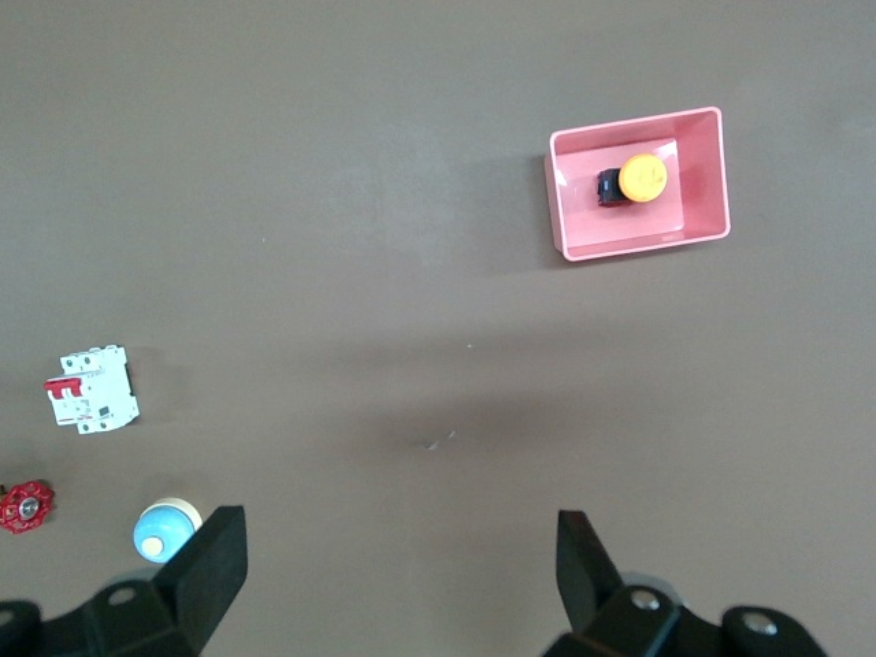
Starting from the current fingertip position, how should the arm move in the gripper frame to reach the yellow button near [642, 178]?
right: 180 mm, up: 153 mm, forward: 290 mm
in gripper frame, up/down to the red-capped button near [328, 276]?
I can't tell, because I don't see any red-capped button.
